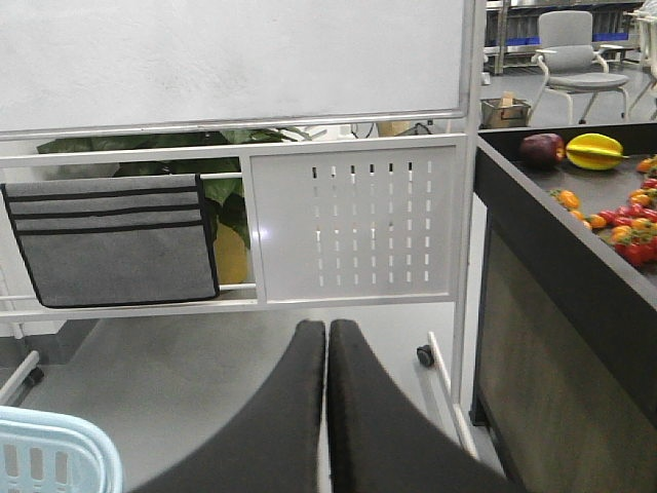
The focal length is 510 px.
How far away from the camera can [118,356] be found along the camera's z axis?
167.9cm

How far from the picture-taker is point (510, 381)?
1.04m

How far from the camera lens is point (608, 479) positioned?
68.5 centimetres

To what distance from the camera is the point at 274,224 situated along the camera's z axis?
1.09m

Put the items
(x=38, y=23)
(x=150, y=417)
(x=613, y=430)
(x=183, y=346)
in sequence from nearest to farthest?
1. (x=613, y=430)
2. (x=38, y=23)
3. (x=150, y=417)
4. (x=183, y=346)

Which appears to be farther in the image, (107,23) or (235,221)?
(235,221)

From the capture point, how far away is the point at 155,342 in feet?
5.71

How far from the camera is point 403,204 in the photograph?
1.07 metres

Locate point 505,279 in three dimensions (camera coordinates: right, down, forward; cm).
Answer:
(36.1, 9.9, 102.2)

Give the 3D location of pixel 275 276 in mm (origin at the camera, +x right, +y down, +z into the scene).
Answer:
(-112, 104, 1144)

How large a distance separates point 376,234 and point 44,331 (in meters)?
1.17

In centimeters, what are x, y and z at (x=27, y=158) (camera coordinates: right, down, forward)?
(-58.7, -14.2, 101.0)

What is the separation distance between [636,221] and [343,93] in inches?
21.26

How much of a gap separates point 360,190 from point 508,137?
0.34 m

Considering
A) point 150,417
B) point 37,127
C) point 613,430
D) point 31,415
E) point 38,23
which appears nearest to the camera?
point 31,415

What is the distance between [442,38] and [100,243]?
2.640 ft

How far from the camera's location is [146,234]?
107.4cm

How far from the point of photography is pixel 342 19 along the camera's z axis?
0.92 metres

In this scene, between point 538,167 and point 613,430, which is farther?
point 538,167

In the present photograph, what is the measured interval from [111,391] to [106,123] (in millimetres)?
893

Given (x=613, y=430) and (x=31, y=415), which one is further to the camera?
(x=613, y=430)

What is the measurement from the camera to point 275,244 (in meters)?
1.11

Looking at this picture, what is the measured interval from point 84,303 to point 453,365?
34.24 inches
